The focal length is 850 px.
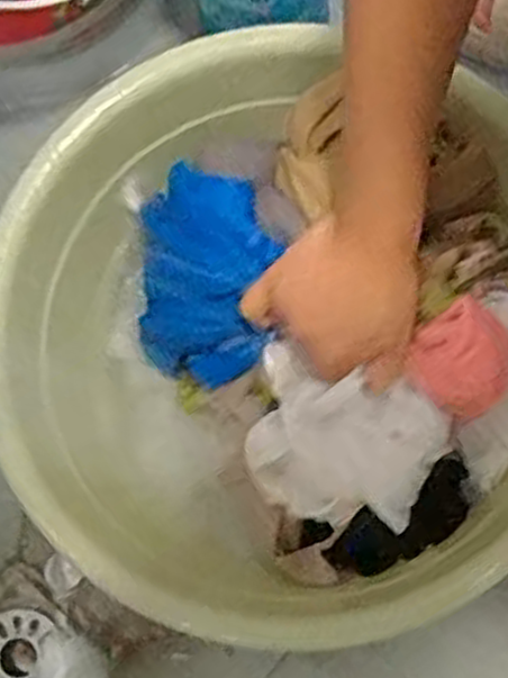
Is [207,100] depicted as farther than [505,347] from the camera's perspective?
Yes

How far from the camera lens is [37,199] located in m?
0.59

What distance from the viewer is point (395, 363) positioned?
53.6 cm

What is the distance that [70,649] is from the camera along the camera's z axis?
0.66m

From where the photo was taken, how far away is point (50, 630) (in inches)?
26.37

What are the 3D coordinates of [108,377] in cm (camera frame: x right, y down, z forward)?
(-10.8, 3.0, 65.3)

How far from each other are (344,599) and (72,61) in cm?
49.8

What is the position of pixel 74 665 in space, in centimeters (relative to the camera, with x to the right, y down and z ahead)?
(-14.0, 25.6, 65.8)

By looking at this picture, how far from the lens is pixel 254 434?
583mm

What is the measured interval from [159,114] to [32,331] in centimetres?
17.1

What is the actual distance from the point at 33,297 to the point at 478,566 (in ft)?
1.12

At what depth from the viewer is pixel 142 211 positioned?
64.3cm

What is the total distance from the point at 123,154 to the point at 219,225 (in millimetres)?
87

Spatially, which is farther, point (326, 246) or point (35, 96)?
point (35, 96)

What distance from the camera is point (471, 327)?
20.18 inches

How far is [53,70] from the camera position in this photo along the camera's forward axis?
0.75 m

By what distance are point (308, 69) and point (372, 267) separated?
17.4 cm

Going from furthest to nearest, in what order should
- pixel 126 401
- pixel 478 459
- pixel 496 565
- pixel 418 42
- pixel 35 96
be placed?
pixel 35 96, pixel 126 401, pixel 478 459, pixel 496 565, pixel 418 42

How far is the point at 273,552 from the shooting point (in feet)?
1.86

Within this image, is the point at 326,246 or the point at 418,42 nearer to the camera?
the point at 418,42

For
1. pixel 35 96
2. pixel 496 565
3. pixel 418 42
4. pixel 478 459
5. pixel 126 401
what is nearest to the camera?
pixel 418 42

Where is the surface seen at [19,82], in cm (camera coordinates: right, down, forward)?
(-19.1, -20.9, 75.6)

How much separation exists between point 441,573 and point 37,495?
0.27m
